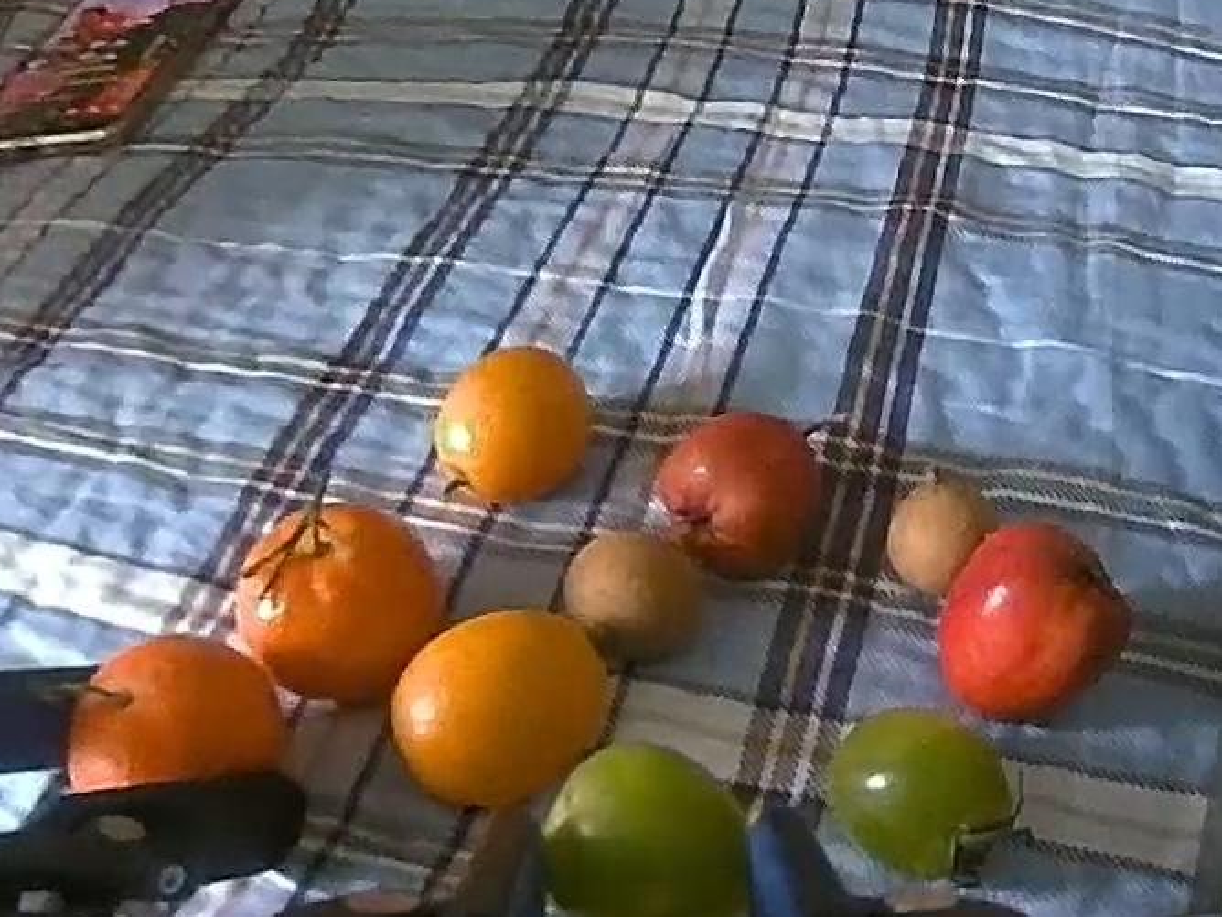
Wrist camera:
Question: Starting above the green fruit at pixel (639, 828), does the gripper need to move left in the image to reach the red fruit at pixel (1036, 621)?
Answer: no

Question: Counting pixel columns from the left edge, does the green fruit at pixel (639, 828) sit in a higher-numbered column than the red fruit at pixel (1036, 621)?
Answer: no

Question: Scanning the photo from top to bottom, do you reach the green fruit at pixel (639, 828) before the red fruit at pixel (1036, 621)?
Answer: no

